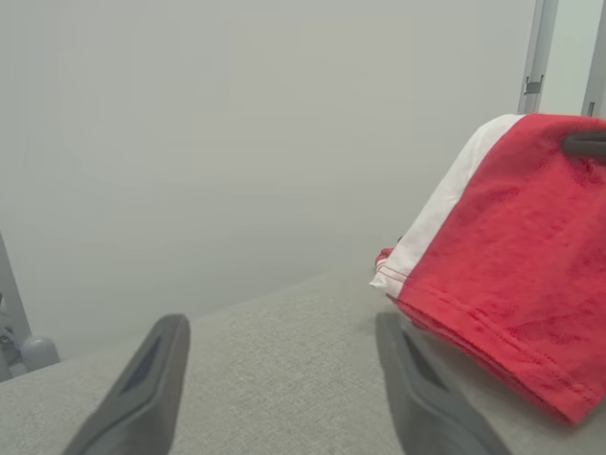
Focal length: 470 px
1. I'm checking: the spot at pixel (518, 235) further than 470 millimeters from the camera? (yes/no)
no
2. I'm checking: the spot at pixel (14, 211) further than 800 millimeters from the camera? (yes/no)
no
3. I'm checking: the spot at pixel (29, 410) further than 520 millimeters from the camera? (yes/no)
no
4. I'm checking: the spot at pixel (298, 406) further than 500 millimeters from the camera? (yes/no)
no
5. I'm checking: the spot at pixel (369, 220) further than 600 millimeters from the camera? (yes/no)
yes
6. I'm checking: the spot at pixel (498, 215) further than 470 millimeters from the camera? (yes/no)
no
